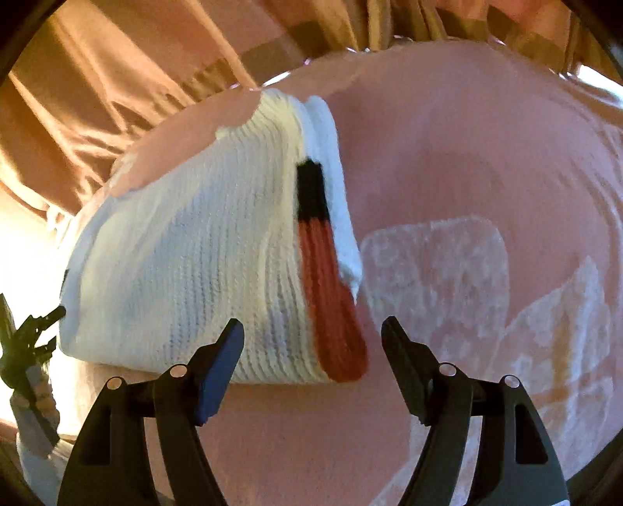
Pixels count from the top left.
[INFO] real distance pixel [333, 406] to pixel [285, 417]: 3.4 cm.
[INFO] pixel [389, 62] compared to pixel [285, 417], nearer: Pixel [285, 417].
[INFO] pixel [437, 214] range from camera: 16.2 cm.
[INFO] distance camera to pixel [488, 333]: 12.1 cm.
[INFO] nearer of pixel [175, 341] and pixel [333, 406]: Pixel [333, 406].
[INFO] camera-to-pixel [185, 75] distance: 31.7 cm.
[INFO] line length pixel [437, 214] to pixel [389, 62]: 27.3 cm.
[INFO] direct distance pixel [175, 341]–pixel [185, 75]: 47.4 cm.
